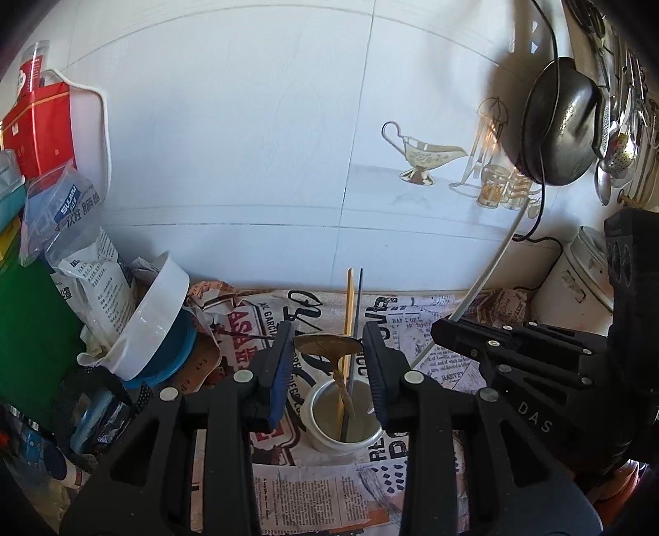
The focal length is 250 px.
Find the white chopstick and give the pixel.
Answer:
(494,264)

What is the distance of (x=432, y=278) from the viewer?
17.91 inches

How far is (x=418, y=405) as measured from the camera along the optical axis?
6.6cm

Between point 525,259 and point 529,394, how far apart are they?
1.770 ft

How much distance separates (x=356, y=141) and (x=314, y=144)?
0.170 feet

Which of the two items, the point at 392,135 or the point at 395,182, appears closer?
the point at 392,135

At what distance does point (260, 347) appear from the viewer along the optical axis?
1.260 feet

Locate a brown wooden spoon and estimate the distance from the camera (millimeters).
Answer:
(328,345), 120 millimeters

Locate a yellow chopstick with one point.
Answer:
[349, 297]

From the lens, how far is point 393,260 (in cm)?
41.7

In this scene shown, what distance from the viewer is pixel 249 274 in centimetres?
40.0

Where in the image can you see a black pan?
[560,123]

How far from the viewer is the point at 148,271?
0.832ft

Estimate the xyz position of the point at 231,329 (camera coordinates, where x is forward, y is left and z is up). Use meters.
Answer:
(0.402, 0.170, -0.109)

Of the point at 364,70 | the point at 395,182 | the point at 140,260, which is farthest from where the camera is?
the point at 395,182

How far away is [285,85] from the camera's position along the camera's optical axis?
230mm

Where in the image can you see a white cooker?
[577, 280]

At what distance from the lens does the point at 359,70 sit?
225mm

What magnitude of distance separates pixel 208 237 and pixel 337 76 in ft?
0.929

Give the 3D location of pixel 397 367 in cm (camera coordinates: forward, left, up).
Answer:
(8.5, -2.5, -3.7)

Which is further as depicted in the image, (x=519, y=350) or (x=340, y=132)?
(x=340, y=132)

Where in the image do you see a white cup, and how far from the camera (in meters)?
[341,417], 0.260 meters

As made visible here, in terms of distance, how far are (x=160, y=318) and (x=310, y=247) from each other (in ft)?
0.769
